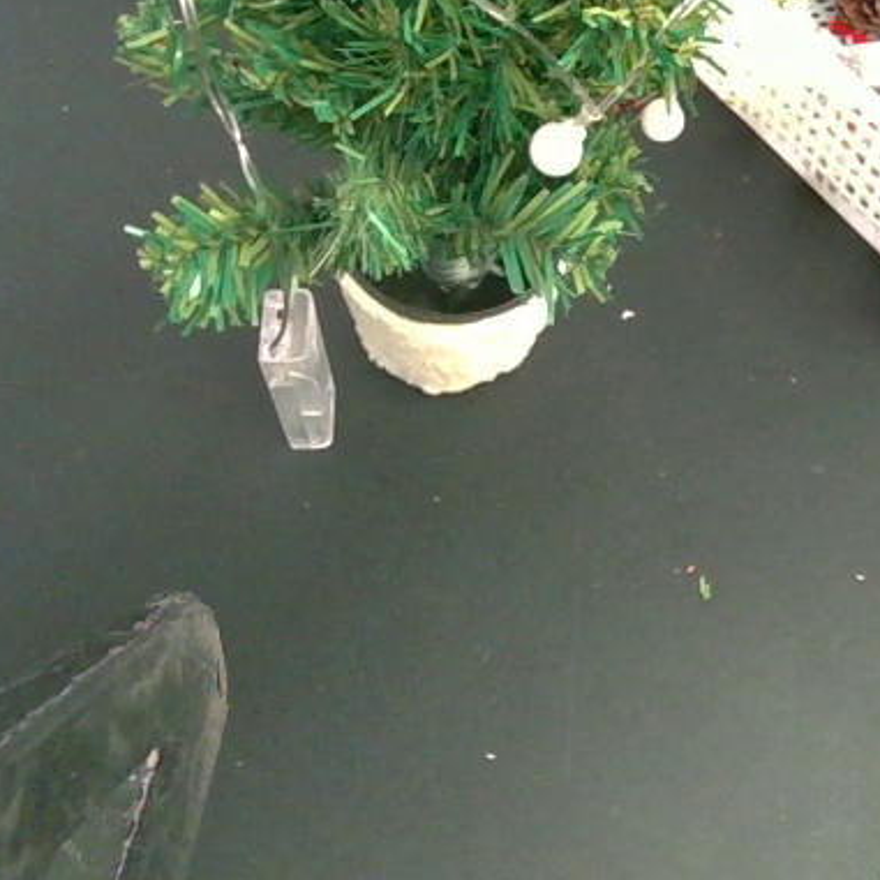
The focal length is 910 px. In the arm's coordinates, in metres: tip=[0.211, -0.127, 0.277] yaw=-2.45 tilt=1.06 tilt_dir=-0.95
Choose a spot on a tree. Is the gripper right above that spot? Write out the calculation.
Tree: at (336, 42)
Spot straight below the gripper: (474, 870)
Offset right in the picture ≈ -0.058 m
Offset up in the picture ≈ 0.174 m
Picture right, in the arm's axes = (cos(yaw), sin(yaw)) = (cos(-2.45), sin(-2.45)) = (-0.770, -0.638)
Picture up, in the arm's axes = (-sin(yaw), cos(yaw)) = (0.638, -0.770)
Move = offset right · picture right + offset up · picture up = -0.058 · (-0.770, -0.638) + 0.174 · (0.638, -0.770) = (0.156, -0.097) m
Goal = tip + move = (0.211, -0.127) + (0.156, -0.097) = (0.367, -0.224) m
Length of the move = √(0.156² + (-0.097)²) = 0.184 m
Lined up (within 0.02 m)? 0.184 ≥ 0.02, so no
